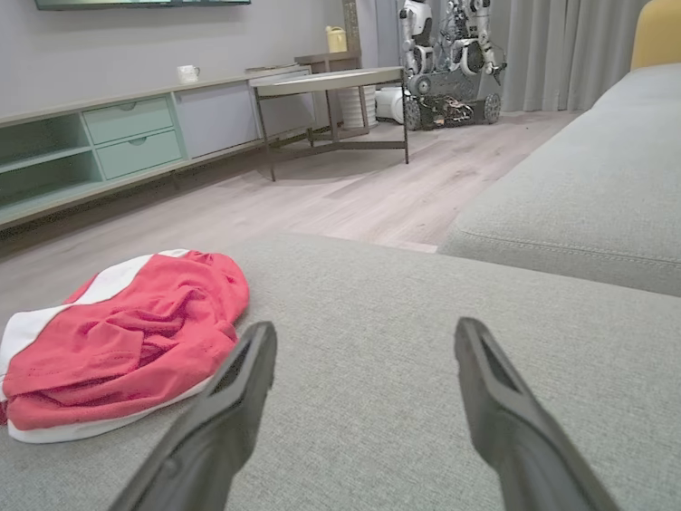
What depth does the camera see point column 129, row 122 at?

Its depth is about 2.07 meters.

Give a pixel on the garment, and its distance along the optical axis in metres. It may not be in the frame, in which case answer "absent".

column 133, row 334, 0.31 meters

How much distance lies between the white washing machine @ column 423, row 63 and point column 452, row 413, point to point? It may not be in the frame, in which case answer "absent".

absent

